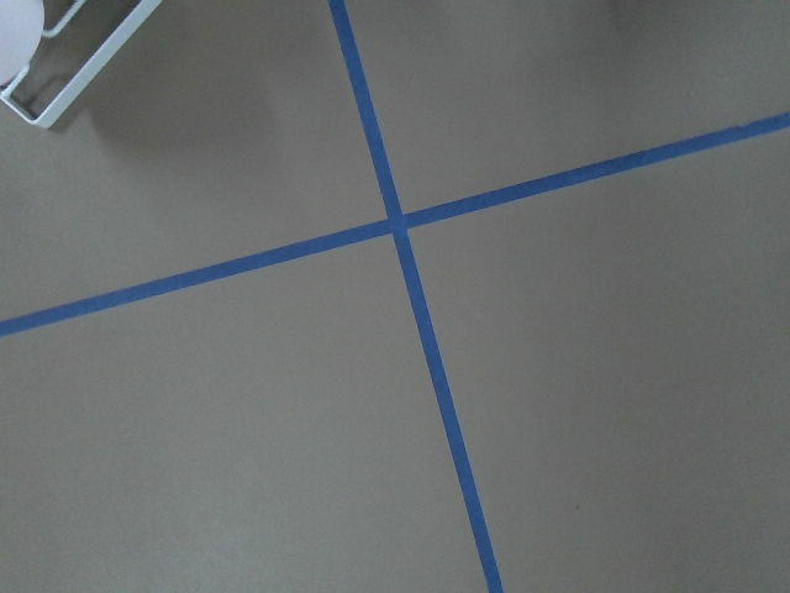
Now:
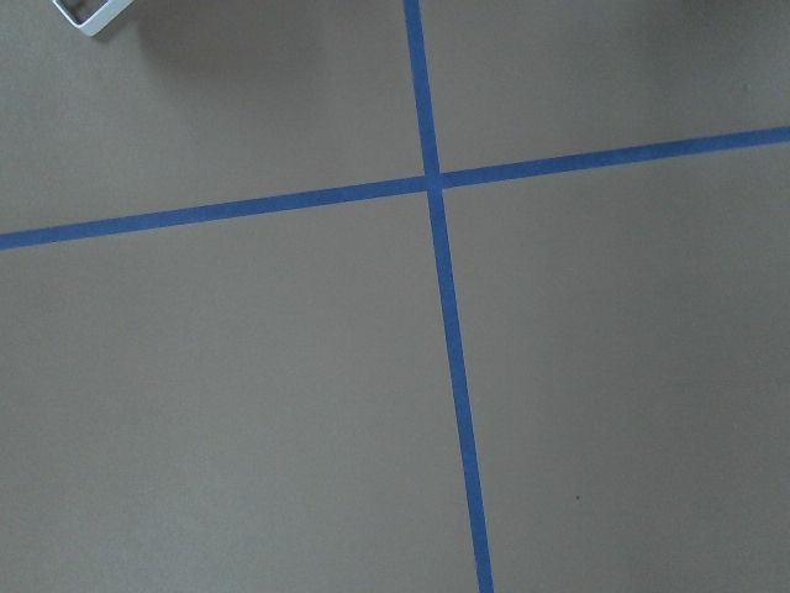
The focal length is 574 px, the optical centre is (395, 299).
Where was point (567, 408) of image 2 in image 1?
[555, 425]
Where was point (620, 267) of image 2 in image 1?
[589, 283]
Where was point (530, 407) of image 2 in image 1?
[519, 428]
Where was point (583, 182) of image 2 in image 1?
[542, 205]
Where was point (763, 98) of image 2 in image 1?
[707, 101]
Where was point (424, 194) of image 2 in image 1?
[390, 236]
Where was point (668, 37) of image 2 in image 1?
[607, 55]
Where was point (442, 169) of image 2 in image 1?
[404, 211]
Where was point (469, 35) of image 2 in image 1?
[414, 77]
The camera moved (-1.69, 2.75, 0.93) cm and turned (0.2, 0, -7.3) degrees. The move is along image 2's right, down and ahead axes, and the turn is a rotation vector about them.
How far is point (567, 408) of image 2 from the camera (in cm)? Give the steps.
In image 1: (555, 425)
Lens distortion: small
Without the rotation = (555, 425) rotated by (-0.2, 0, 7.3) degrees = (538, 446)
Disparity in y = 446 − 408 = 38 px
Pixels from centre = 446 − 299 = 147 px
Depth = (focal length × move down − pixels from centre × move ahead) / disparity = (574 × 2.75 − 147 × 0.93) / 38 = (1578.5 − 136.71) / 38 = 1441.79 / 38 = 37.9 cm
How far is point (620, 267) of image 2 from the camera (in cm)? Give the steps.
In image 1: (589, 283)
Lens distortion: small
Without the rotation = (589, 283) rotated by (-0.2, 0, 7.3) degrees = (589, 310)
Disparity in y = 310 − 267 = 43 px
Pixels from centre = 310 − 299 = 11 px
Depth = (focal length × move down − pixels from centre × move ahead) / disparity = (574 × 2.75 − 11 × 0.93) / 43 = (1578.5 − 10.23) / 43 = 1568.27 / 43 = 36.5 cm
